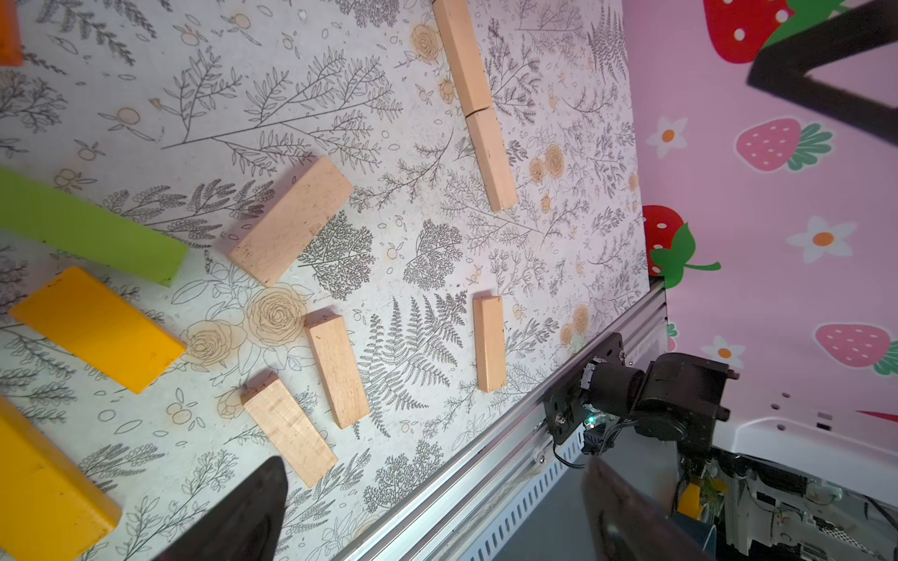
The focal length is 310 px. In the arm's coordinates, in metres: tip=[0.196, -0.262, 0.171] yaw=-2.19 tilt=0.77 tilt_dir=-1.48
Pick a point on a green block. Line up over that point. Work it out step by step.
Green block: at (104, 246)
Going straight down, the gripper lands at: (303, 367)
Error right in the picture ≈ -0.097 m
Error up in the picture ≈ 0.072 m
Picture right, in the arm's axes = (cos(yaw), sin(yaw)) = (cos(-2.19), sin(-2.19)) = (-0.580, -0.814)
Picture up, in the arm's axes = (-sin(yaw), cos(yaw)) = (0.814, -0.580)
Move = error right × picture right + error up × picture up = -0.097 × (-0.580, -0.814) + 0.072 × (0.814, -0.580) = (0.115, 0.037) m
Target = tip + move = (0.196, -0.262) + (0.115, 0.037) = (0.311, -0.225) m
Distance to move = √(0.115² + 0.037²) = 0.121 m
Lined up already (within 0.02 m)? 0.121 ≥ 0.02, so no
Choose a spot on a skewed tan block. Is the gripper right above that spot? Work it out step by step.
Skewed tan block: at (294, 220)
Going straight down, the gripper lands at: (303, 367)
Error right in the picture ≈ -0.010 m
Error up in the picture ≈ 0.093 m
Picture right, in the arm's axes = (cos(yaw), sin(yaw)) = (cos(-2.19), sin(-2.19)) = (-0.580, -0.814)
Picture up, in the arm's axes = (-sin(yaw), cos(yaw)) = (0.814, -0.580)
Move = error right × picture right + error up × picture up = -0.010 × (-0.580, -0.814) + 0.093 × (0.814, -0.580) = (0.082, -0.046) m
Target = tip + move = (0.196, -0.262) + (0.082, -0.046) = (0.278, -0.308) m
Distance to move = √(0.082² + (-0.046)²) = 0.094 m
Lined up (within 0.02 m)? 0.094 ≥ 0.02, so no
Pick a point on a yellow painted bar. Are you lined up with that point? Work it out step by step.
Yellow painted bar: at (76, 312)
Going straight down, the gripper lands at: (303, 367)
Error right in the picture ≈ -0.106 m
Error up in the picture ≈ 0.041 m
Picture right, in the arm's axes = (cos(yaw), sin(yaw)) = (cos(-2.19), sin(-2.19)) = (-0.580, -0.814)
Picture up, in the arm's axes = (-sin(yaw), cos(yaw)) = (0.814, -0.580)
Move = error right × picture right + error up × picture up = -0.106 × (-0.580, -0.814) + 0.041 × (0.814, -0.580) = (0.095, 0.063) m
Target = tip + move = (0.196, -0.262) + (0.095, 0.063) = (0.291, -0.199) m
Distance to move = √(0.095² + 0.063²) = 0.114 m
Lined up (within 0.02 m)? 0.114 ≥ 0.02, so no
